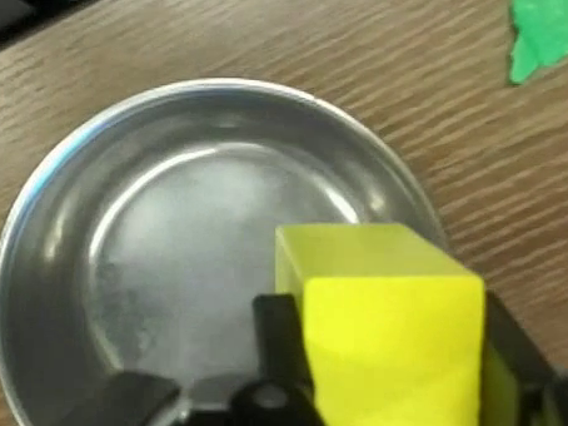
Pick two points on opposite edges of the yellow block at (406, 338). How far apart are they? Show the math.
Physical span: about 3.0 cm
Edges: (303, 338), (482, 338)
Apparent span = 482 - 303 = 179 px
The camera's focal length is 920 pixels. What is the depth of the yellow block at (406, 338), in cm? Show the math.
Depth = focal length * physical span / apparent span = 920 * 3.0 / 179 = 15.4 cm
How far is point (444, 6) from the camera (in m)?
0.265
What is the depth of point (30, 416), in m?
0.236
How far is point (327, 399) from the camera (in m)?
0.154
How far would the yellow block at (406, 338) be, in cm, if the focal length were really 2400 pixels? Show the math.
Depth = focal length * physical span / apparent span = 2400 * 3.0 / 179 = 40.2 cm
